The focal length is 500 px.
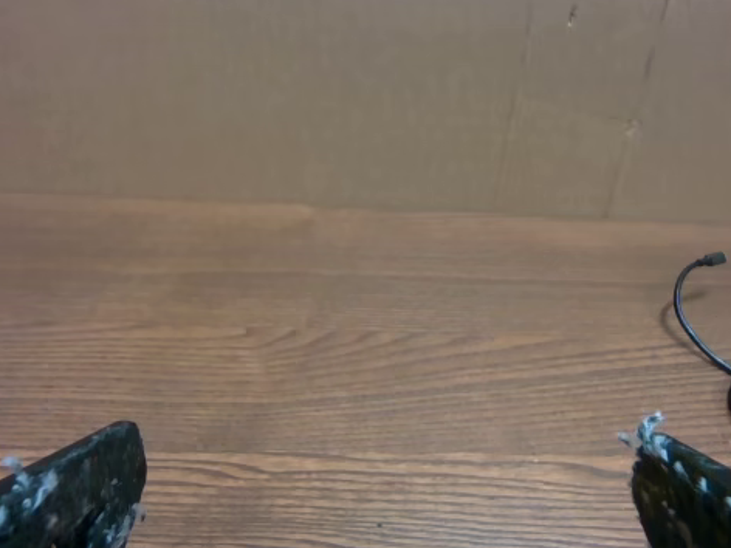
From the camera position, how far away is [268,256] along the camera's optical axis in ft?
1.649

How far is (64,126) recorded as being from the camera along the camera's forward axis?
0.581 meters

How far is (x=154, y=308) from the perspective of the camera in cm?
42.0

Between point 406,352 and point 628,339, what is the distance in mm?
186

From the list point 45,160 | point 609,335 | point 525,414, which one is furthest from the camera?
point 45,160

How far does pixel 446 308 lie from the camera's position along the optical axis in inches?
17.03

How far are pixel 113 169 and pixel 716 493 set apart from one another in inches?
25.80

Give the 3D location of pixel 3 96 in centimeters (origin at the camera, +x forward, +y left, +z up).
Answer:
(56.7, 39.1, 19.2)

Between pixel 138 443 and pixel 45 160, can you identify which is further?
pixel 45 160

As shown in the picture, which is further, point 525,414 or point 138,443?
point 525,414

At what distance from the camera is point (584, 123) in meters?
0.567

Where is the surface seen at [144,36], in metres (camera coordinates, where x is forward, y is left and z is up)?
(0.532, 0.227, 0.246)

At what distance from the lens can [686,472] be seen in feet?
0.250

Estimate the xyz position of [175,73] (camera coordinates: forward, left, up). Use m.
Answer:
(0.550, 0.202, 0.215)

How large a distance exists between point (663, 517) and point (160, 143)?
0.611 meters

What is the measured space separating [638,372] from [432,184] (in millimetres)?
327

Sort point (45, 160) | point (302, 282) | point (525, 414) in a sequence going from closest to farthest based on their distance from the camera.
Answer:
point (525, 414) < point (302, 282) < point (45, 160)

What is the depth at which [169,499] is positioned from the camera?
10.62 inches

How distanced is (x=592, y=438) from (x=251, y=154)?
1.523 feet

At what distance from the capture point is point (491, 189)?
60.9cm

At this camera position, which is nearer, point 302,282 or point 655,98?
point 302,282

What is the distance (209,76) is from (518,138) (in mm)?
350

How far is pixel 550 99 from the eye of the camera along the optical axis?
55.5cm
